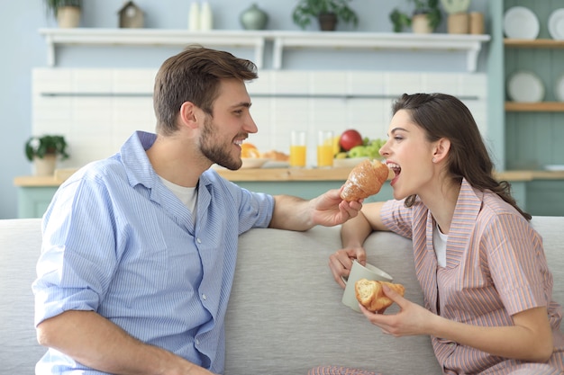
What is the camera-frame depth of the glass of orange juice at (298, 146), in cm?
442.6
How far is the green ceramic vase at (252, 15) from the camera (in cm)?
552.7
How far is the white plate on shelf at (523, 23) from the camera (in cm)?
580.1
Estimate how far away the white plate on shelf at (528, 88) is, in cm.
582.8
